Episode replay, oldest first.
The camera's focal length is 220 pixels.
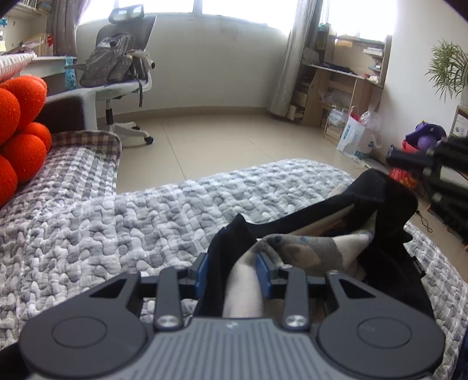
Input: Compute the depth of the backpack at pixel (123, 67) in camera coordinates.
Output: I'd say 107.8cm.
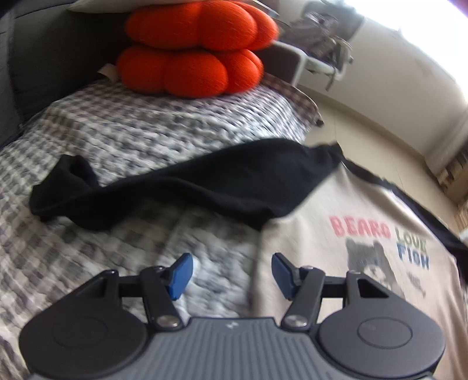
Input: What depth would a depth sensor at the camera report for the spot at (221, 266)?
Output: Close to 18.4cm.
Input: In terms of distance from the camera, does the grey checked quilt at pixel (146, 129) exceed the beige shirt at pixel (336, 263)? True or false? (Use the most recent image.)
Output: True.
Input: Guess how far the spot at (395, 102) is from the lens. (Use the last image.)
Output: Maybe 153.3cm.
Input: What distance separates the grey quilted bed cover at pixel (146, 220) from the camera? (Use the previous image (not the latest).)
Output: Around 26.6cm.
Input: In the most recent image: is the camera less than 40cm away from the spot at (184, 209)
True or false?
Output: True.
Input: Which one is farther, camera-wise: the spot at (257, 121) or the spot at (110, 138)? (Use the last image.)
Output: The spot at (257, 121) is the more distant one.
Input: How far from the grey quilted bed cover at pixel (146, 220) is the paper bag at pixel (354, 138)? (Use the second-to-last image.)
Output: Around 185.6cm, point to point.
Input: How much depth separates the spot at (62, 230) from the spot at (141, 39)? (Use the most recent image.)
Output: About 15.5cm.
